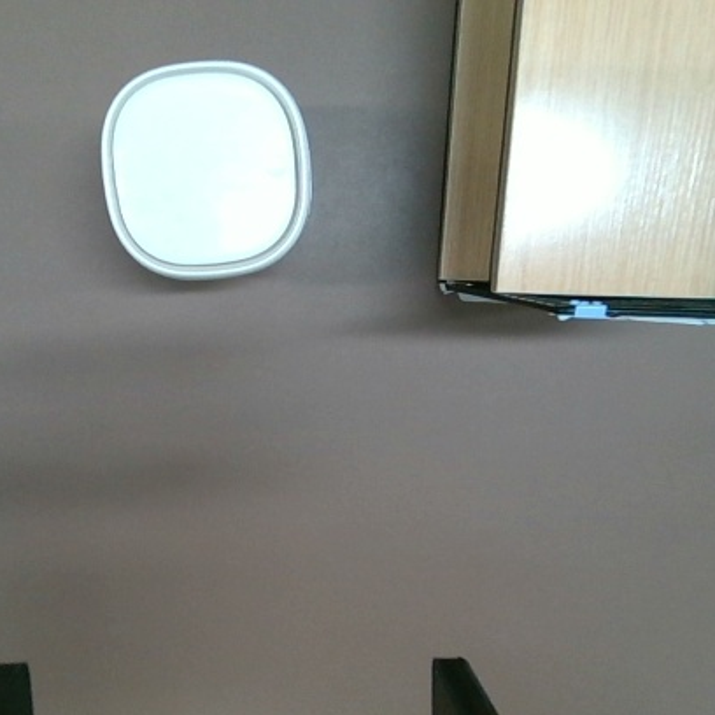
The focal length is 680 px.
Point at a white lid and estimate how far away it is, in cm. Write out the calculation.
Pixel: (205, 144)
Edges: (197, 64), (216, 277)
Apparent size = sqrt((216 - 197)^2 + (277 - 64)^2) = 214 px
Real size: about 13.0 cm
Distance = focal length * real size / apparent size = 680 * 13.0 / 214 = 41.3 cm
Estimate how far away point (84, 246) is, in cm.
56.7
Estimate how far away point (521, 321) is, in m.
0.59
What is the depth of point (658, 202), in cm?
40.6
